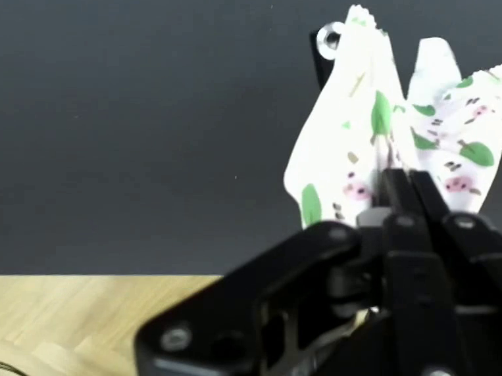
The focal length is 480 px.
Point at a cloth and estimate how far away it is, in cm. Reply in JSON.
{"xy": [434, 131], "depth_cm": 18.6}
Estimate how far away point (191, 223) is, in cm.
53.8
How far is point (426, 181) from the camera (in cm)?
15.7
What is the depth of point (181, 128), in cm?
49.4
